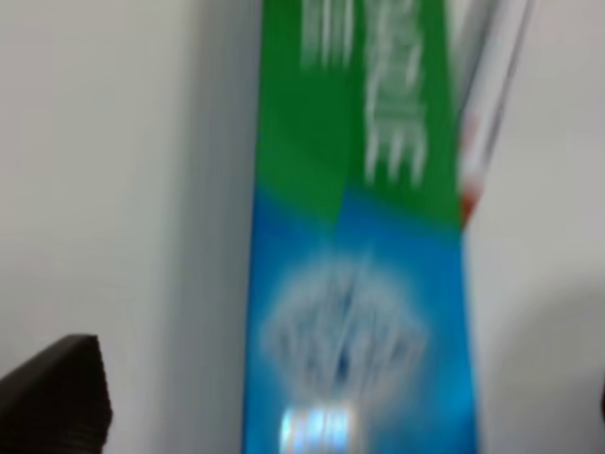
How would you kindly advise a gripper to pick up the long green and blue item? Please grip it gently across its narrow width, near the middle of its length, so that it isn't crushed and stays balanced.
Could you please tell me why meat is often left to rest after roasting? Resting lets the juices settle back through the meat, so less runs out when it is carved.
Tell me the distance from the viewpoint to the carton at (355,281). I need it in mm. 166
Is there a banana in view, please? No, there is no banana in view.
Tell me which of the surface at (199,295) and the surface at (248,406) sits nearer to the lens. surface at (248,406)
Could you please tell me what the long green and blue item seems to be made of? It looks like thin printed cardboard, though the blur makes it hard to be certain.
